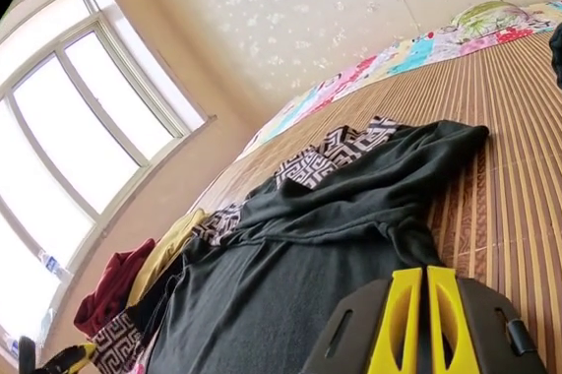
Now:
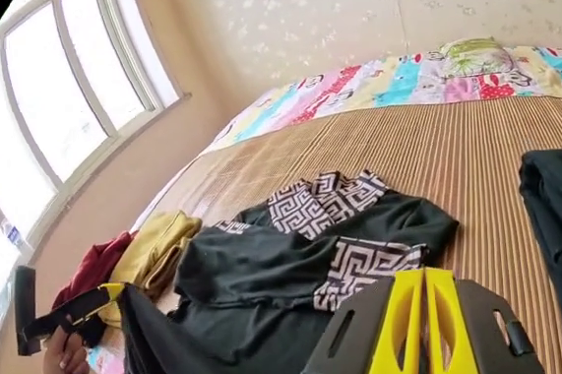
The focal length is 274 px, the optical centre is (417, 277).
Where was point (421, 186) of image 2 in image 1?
[441, 116]
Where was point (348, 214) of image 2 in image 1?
[355, 156]
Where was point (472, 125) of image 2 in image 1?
[493, 62]
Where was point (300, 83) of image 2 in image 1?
[320, 85]
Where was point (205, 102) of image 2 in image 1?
[231, 122]
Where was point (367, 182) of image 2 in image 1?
[378, 126]
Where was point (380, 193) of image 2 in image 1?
[392, 131]
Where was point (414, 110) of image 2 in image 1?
[430, 68]
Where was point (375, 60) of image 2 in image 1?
[389, 47]
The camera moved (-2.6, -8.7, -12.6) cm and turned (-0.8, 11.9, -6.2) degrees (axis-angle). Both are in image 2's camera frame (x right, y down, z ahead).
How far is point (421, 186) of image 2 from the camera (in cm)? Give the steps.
In image 1: (441, 116)
Lens distortion: too large to triangulate
Estimated depth ~ 52.9 cm
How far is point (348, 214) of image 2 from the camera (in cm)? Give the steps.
In image 1: (355, 156)
Lens distortion: too large to triangulate
Estimated depth ~ 49.4 cm
